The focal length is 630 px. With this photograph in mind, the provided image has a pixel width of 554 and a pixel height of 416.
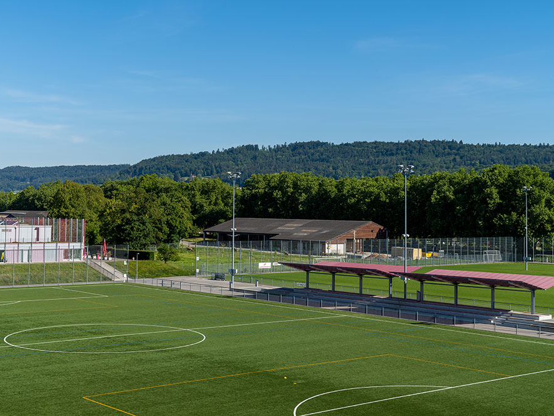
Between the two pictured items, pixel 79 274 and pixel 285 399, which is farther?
pixel 79 274

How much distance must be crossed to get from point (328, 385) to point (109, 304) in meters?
32.4

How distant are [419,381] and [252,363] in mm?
8274

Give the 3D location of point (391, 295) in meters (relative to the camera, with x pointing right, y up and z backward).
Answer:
(10.42, -7.93, -57.12)

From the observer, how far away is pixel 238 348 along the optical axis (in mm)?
35050

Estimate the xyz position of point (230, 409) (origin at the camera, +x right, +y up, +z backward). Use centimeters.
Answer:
(-170, -742, -2313)

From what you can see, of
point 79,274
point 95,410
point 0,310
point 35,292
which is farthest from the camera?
point 79,274

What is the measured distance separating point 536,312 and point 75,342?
33875mm

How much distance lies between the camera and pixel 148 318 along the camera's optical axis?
46.7 metres

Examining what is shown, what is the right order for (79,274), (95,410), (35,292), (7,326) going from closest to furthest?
(95,410) < (7,326) < (35,292) < (79,274)

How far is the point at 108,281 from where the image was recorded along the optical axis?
76.7 metres

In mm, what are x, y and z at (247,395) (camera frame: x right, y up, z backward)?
(-1177, -7514, -25228)

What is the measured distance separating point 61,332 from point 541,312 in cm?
3538

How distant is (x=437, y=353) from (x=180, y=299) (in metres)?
30.3

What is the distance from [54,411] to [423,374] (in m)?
16.2

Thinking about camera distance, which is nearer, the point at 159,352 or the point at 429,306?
the point at 159,352

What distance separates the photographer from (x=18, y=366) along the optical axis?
30135mm

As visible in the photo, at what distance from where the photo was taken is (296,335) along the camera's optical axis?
39725 mm

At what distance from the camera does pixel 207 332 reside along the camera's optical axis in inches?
1600

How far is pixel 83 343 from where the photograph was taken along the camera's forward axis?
36.3 m

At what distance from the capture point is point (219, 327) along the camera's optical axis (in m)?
42.5

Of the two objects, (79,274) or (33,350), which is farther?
(79,274)

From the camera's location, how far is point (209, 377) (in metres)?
28.3
